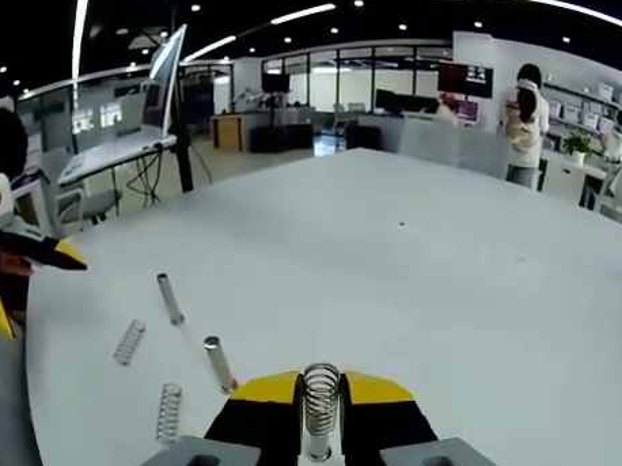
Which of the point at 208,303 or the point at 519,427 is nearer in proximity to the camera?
the point at 519,427

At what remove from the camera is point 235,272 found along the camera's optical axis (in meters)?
0.36

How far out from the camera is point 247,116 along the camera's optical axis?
4.81 metres

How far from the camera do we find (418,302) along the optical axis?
30.3cm

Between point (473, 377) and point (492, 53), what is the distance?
5719 mm

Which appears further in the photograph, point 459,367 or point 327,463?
point 459,367

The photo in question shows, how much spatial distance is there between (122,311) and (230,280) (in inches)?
5.66

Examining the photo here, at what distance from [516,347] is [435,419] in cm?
13.1

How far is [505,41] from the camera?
11.172 ft

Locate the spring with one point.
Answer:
(321, 404)

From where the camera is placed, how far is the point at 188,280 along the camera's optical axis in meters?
0.34

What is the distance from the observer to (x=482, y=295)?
305mm

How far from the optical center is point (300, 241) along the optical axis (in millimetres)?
440

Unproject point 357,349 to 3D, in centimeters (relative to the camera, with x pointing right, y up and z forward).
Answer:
(4.3, -10.6, 24.6)

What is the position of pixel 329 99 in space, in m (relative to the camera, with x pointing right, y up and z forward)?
(0.374, 2.753, 5.500)

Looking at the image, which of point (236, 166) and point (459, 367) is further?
point (236, 166)

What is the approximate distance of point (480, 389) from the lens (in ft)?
0.62

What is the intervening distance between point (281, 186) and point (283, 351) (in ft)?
1.66
